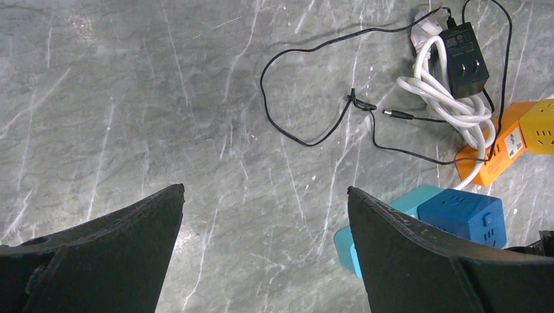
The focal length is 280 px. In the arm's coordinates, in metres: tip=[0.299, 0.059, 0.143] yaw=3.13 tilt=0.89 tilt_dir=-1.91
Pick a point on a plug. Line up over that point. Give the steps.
Plug: at (466, 68)
Where the gripper would land: (220, 167)
Offset right in the picture ~ 0.262 m
Offset up in the picture ~ 0.110 m
Picture right, in the arm's axes = (cos(yaw), sin(yaw)) = (cos(3.13), sin(3.13)) = (-1.000, 0.012)
Picture up, in the arm's axes = (-sin(yaw), cos(yaw)) = (-0.012, -1.000)
Move = offset right * picture right + offset up * picture up = 0.262 * (-1.000, 0.012) + 0.110 * (-0.012, -1.000) = (-0.263, -0.107) m
New position = tip + move = (0.299, 0.059) + (-0.263, -0.107) = (0.036, -0.048) m
Length of the move = sqrt((-0.263)**2 + (-0.107)**2) = 0.284 m
Lined up to begin with (within 0.02 m)? 0.284 >= 0.02, so no
